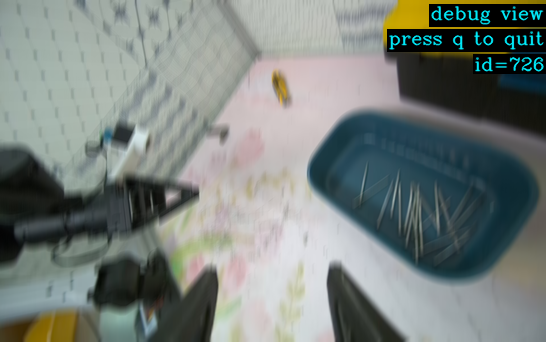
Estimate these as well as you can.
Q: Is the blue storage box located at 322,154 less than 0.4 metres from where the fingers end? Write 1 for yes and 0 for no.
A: 1
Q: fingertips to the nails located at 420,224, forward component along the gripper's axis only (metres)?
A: 0.151
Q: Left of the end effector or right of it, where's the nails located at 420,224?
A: right
